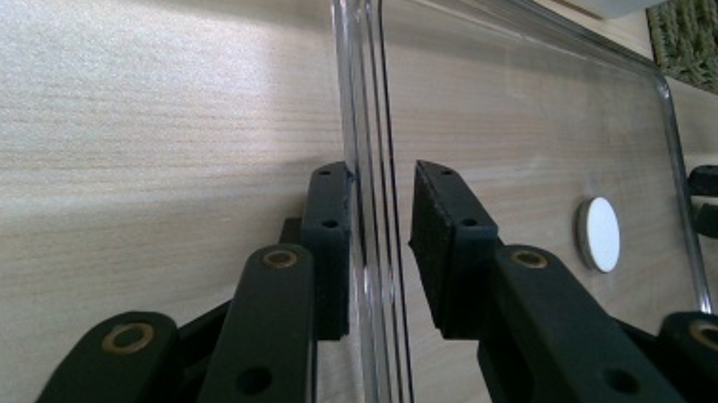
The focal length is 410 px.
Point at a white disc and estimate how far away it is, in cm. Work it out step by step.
Pixel: (599, 230)
Edge pixels: (594, 200), (604, 272)
Span in pixels = √((604 − 594)² + (272 − 200)²) = 73 px
True span ≈ 3.5 cm
Distance = focal length × true span ÷ span in pixels = 410 × 3.5 ÷ 73 = 19.7 cm
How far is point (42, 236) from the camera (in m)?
0.08
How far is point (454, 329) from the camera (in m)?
0.08
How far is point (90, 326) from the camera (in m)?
0.08
